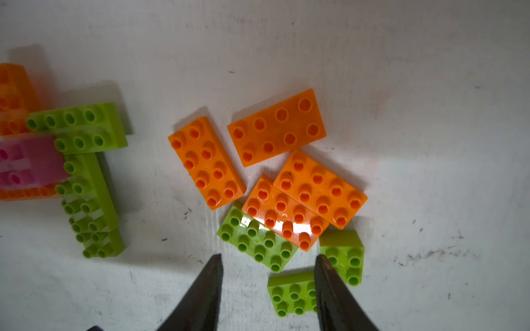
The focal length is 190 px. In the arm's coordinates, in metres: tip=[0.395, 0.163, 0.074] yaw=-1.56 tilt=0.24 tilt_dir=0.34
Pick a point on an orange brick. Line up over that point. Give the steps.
Orange brick: at (277, 210)
Spot straight below the gripper: (273, 215)
Offset right in the picture ≈ 0.003 m
Offset up in the picture ≈ 0.002 m
Picture right, in the arm's axes = (cos(yaw), sin(yaw)) = (cos(-1.56), sin(-1.56)) = (0.011, -1.000)
Picture up, in the arm's axes = (-sin(yaw), cos(yaw)) = (1.000, 0.011)
Move = offset right × picture right + offset up × picture up = 0.003 × (0.011, -1.000) + 0.002 × (1.000, 0.011) = (0.002, -0.003) m
New position = tip + move = (0.395, 0.163) + (0.002, -0.003) = (0.397, 0.160) m
Distance to move = √(0.002² + (-0.003)²) = 0.004 m
Lined up to begin with (within 0.02 m)? 0.004 < 0.02, so yes
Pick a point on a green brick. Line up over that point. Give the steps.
Green brick: at (241, 231)
Spot straight below the gripper: (273, 215)
Offset right in the picture ≈ -0.026 m
Offset up in the picture ≈ -0.018 m
Picture right, in the arm's axes = (cos(yaw), sin(yaw)) = (cos(-1.56), sin(-1.56)) = (0.011, -1.000)
Picture up, in the arm's axes = (-sin(yaw), cos(yaw)) = (1.000, 0.011)
Move = offset right × picture right + offset up × picture up = -0.026 × (0.011, -1.000) + (-0.018) × (1.000, 0.011) = (-0.018, 0.026) m
New position = tip + move = (0.395, 0.163) + (-0.018, 0.026) = (0.377, 0.189) m
Distance to move = √((-0.018)² + 0.026²) = 0.032 m
Lined up to begin with (within 0.02 m)? 0.032 ≥ 0.02, so no
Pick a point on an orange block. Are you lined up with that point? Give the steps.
Orange block: at (282, 128)
Spot straight below the gripper: (273, 215)
Offset right in the picture ≈ 0.007 m
Offset up in the picture ≈ 0.064 m
Picture right, in the arm's axes = (cos(yaw), sin(yaw)) = (cos(-1.56), sin(-1.56)) = (0.011, -1.000)
Picture up, in the arm's axes = (-sin(yaw), cos(yaw)) = (1.000, 0.011)
Move = offset right × picture right + offset up × picture up = 0.007 × (0.011, -1.000) + 0.064 × (1.000, 0.011) = (0.064, -0.006) m
New position = tip + move = (0.395, 0.163) + (0.064, -0.006) = (0.459, 0.157) m
Distance to move = √(0.064² + (-0.006)²) = 0.064 m
Lined up (within 0.02 m)? 0.064 ≥ 0.02, so no
